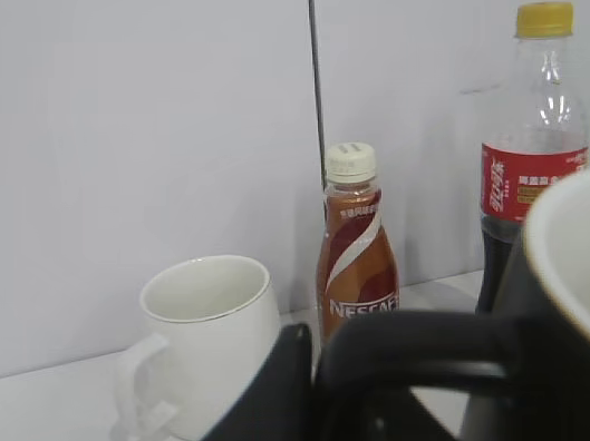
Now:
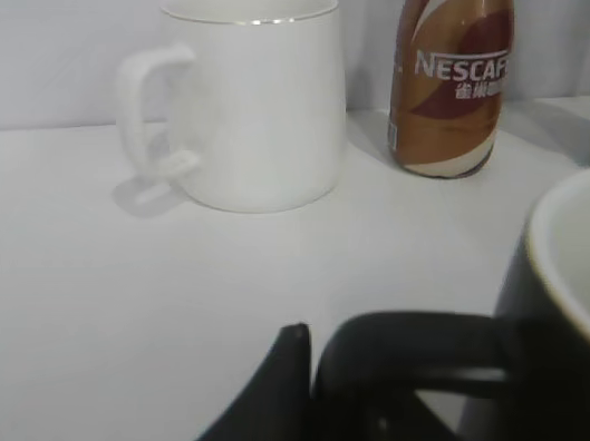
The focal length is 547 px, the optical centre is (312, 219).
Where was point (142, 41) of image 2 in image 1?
[121, 290]
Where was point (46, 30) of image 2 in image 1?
[44, 296]
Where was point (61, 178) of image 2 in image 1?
[66, 425]
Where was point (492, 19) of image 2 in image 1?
[380, 276]
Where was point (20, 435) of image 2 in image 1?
out of view
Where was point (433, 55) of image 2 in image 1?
[341, 303]
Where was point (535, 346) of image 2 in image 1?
on the gripper
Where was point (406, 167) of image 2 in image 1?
hidden
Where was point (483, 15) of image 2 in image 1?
[373, 274]
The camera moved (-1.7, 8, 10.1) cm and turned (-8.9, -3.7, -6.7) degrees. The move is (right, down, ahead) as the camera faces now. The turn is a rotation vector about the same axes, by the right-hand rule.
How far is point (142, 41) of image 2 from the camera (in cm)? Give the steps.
Same point in image 1: (121, 290)
Lens distortion: small
Without the rotation = (121, 290) rotated by (8.9, 3.7, 6.7) degrees = (159, 184)
Disparity in y = 184 - 41 = 143 px
Pixels from centre = 184 - 219 = -35 px
Depth = (focal length · move down - pixels from centre · move ahead) / disparity = (547 · 8 - (-35) · 10.1) / 143 = (4376 - (-353.5)) / 143 = 4729.5 / 143 = 33.1 cm
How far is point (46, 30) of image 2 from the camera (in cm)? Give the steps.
Same point in image 1: (44, 296)
Lens distortion: small
Without the rotation = (44, 296) rotated by (8.9, 3.7, 6.7) degrees = (86, 181)
Disparity in y = 181 - 30 = 151 px
Pixels from centre = 181 - 219 = -38 px
Depth = (focal length · move down - pixels from centre · move ahead) / disparity = (547 · 8 - (-38) · 10.1) / 151 = (4376 - (-383.8)) / 151 = 4759.8 / 151 = 31.5 cm
